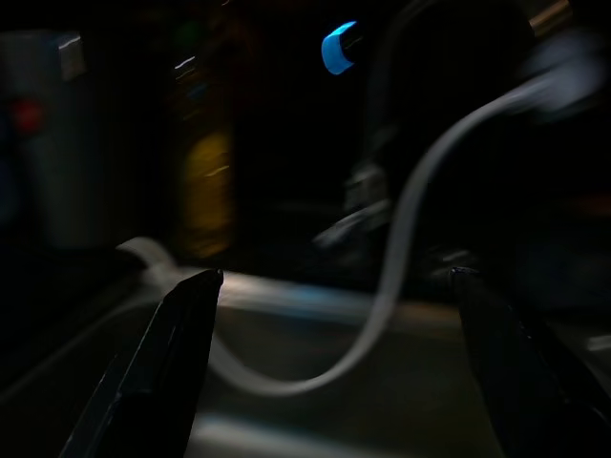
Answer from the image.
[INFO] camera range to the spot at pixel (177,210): 19.9 in.
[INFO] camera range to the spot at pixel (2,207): 20.4 in.
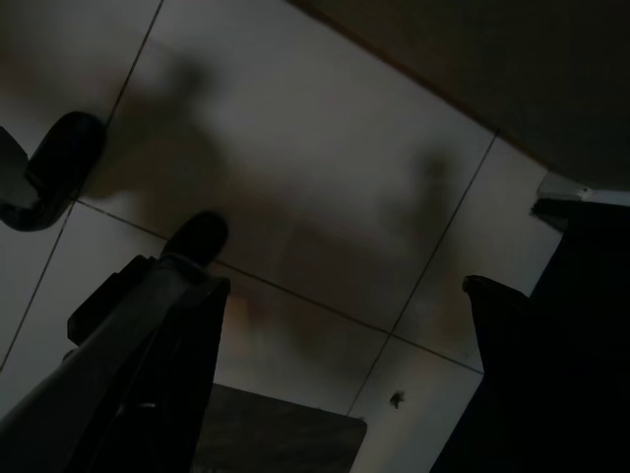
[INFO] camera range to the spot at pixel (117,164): 23.0 in.
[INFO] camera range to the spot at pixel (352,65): 24.1 in.
